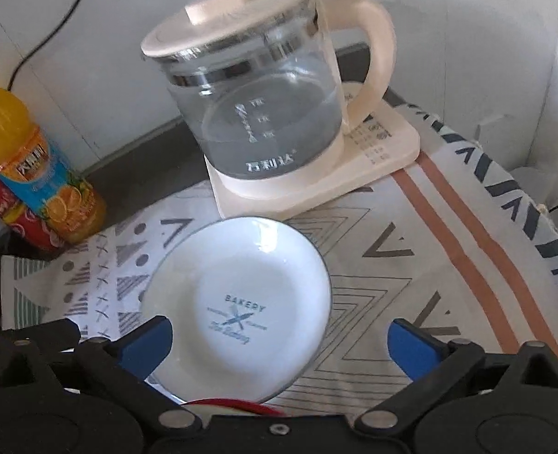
Prompt: Is the surface at column 299, row 312 or the surface at column 277, row 28 the nearer one?
Response: Pretty sure it's the surface at column 277, row 28.

Prompt: The surface at column 390, row 435 or the surface at column 184, row 257, which one's closer?
Response: The surface at column 390, row 435, I think.

Prompt: I want the one farther from the camera, the surface at column 489, row 274 or the surface at column 424, row 230.
Response: The surface at column 424, row 230 is more distant.

Prompt: distance the surface at column 225, row 153 and the surface at column 424, row 230
Use meters. A rough figure will do.
Response: That's roughly 0.19m.

Prompt: Quick check: how far is the surface at column 277, row 28 from the surface at column 489, row 274 in meters? A rough figure will do.
Response: roughly 0.26m

